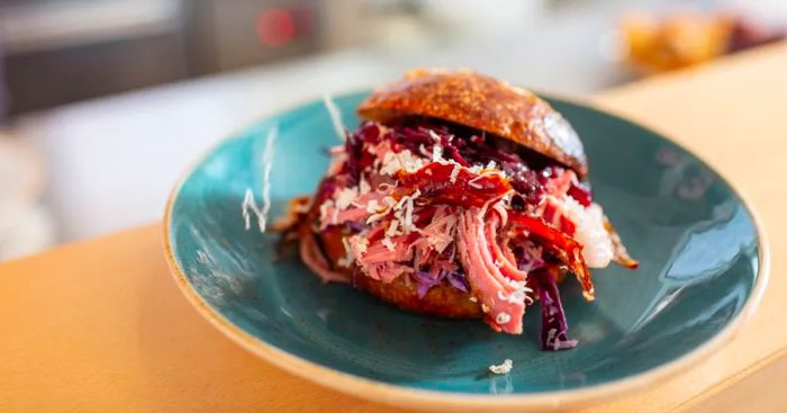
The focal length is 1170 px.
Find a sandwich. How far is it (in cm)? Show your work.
Position in the image: (458, 205)
Edges: (323, 178), (636, 262)
Apparent span = √((636 - 323)² + (262 - 178)²) = 324 px
Real span ≈ 14.4 cm
Depth = focal length · real span / apparent span = 1170 · 14.4 / 324 = 52.0 cm
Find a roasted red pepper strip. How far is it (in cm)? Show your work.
Position in the image: (450, 187)
Edges: (397, 179), (510, 189)
Apparent span = √((510 - 397)² + (189 - 179)²) = 113 px
Real span ≈ 4.9 cm
Depth = focal length · real span / apparent span = 1170 · 4.9 / 113 = 50.7 cm
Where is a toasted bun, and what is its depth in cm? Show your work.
Position in the image: (479, 110)
Edges: (378, 90), (578, 137)
Apparent span = √((578 - 378)² + (137 - 90)²) = 205 px
Real span ≈ 9.3 cm
Depth = focal length · real span / apparent span = 1170 · 9.3 / 205 = 53.1 cm
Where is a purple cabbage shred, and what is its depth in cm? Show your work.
Position in the image: (551, 313)
Edges: (541, 271), (560, 349)
Apparent span = √((560 - 541)² + (349 - 271)²) = 80 px
Real span ≈ 3.4 cm
Depth = focal length · real span / apparent span = 1170 · 3.4 / 80 = 49.7 cm
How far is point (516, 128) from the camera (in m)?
0.519
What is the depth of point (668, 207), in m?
0.576
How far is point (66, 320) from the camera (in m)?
0.507
